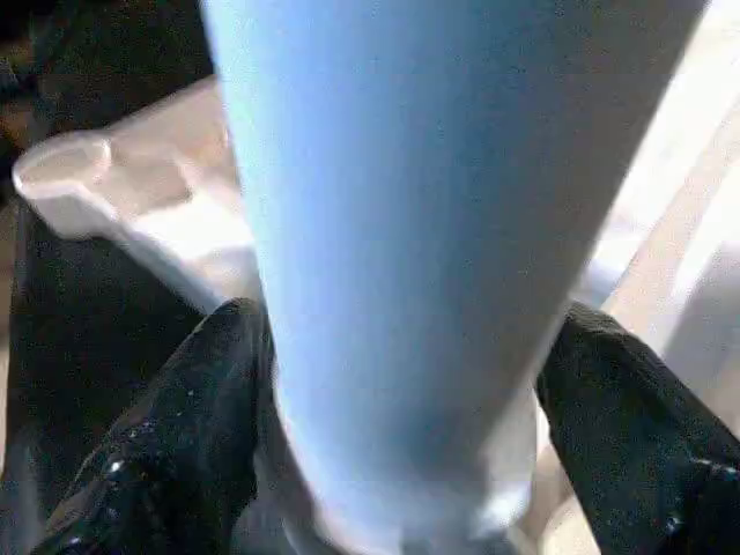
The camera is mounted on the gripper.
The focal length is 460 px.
Given the spot at (607, 483) and the tube seen at (406, 230), the farther one from the lens is the spot at (607, 483).
The z-distance from the camera to the spot at (172, 384) is 6.4 centimeters.
Of the spot at (734, 473) and the spot at (252, 326), the one in front from the camera's view is the spot at (734, 473).
distance from the spot at (172, 384) to the tube seen at (406, 230) is roughly 4.1 centimeters
The range from the camera to the spot at (415, 390) is 6.2 centimeters.
The spot at (187, 367) has a depth from the camera of 6.7 centimeters.
The image puts the spot at (137, 376) at a depth of 18.5 centimeters.
